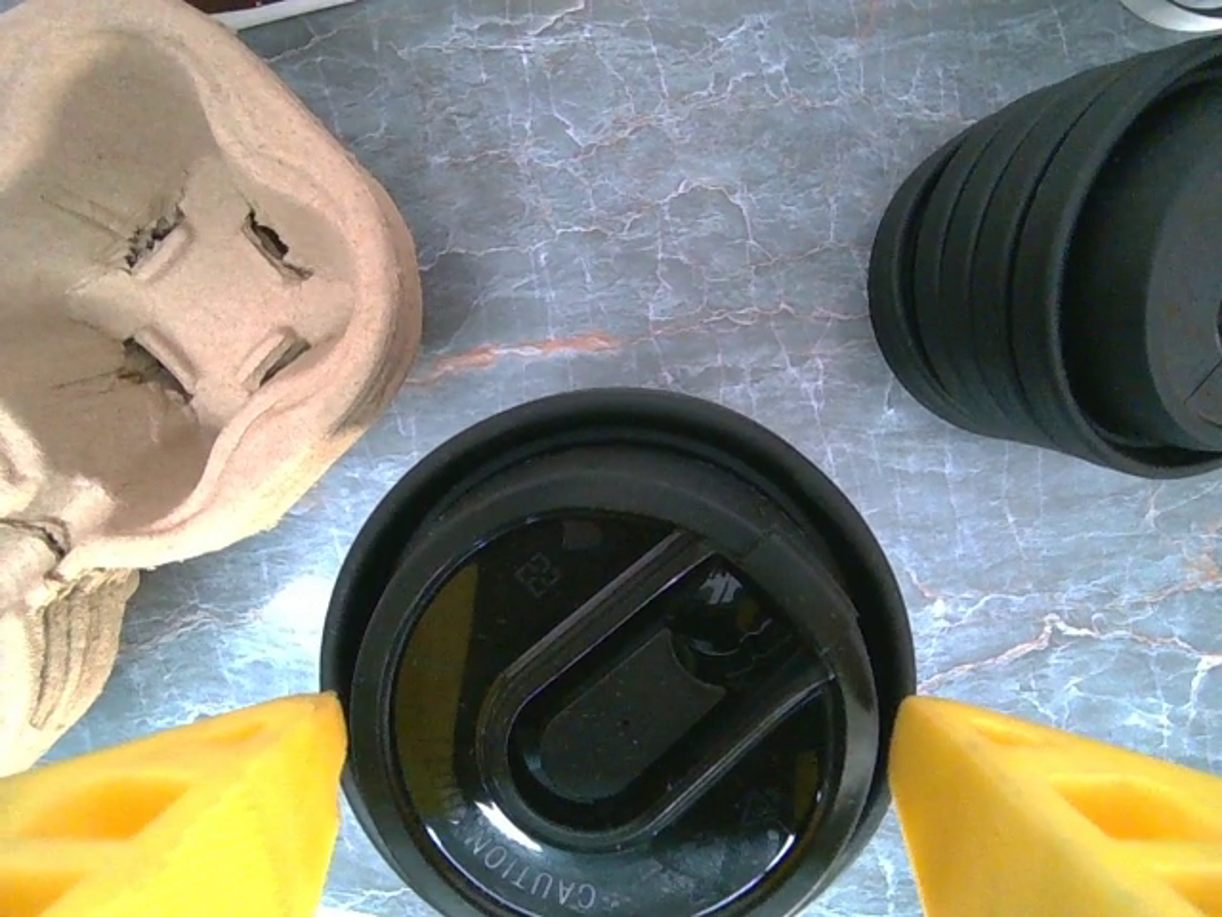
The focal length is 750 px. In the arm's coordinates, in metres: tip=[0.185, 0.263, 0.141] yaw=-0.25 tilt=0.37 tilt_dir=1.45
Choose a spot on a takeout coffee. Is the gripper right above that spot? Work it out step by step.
Takeout coffee: at (615, 650)
Where the gripper would land: (623, 715)
Offset right in the picture ≈ 0.000 m
Offset up in the picture ≈ 0.008 m
Picture right, in the arm's axes = (cos(yaw), sin(yaw)) = (cos(-0.25), sin(-0.25)) = (0.969, -0.247)
Picture up, in the arm's axes = (-sin(yaw), cos(yaw)) = (0.247, 0.969)
Move = offset right · picture right + offset up · picture up = 0.000 · (0.969, -0.247) + 0.008 · (0.247, 0.969) = (0.002, 0.008) m
Target = tip + move = (0.185, 0.263) + (0.002, 0.008) = (0.187, 0.271) m
Length of the move = √(0.002² + 0.008²) = 0.008 m
Lined up (within 0.02 m)? 0.008 < 0.02, so yes
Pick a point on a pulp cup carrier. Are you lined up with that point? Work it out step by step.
Pulp cup carrier: at (184, 287)
Where the gripper would land: (623, 715)
Offset right in the picture ≈ -0.118 m
Offset up in the picture ≈ 0.070 m
Picture right, in the arm's axes = (cos(yaw), sin(yaw)) = (cos(-0.25), sin(-0.25)) = (0.969, -0.247)
Picture up, in the arm's axes = (-sin(yaw), cos(yaw)) = (0.247, 0.969)
Move = offset right · picture right + offset up · picture up = -0.118 · (0.969, -0.247) + 0.070 · (0.247, 0.969) = (-0.097, 0.097) m
Target = tip + move = (0.185, 0.263) + (-0.097, 0.097) = (0.088, 0.360) m
Length of the move = √((-0.097)² + 0.097²) = 0.137 m
Lined up (within 0.02 m)? 0.137 ≥ 0.02, so no
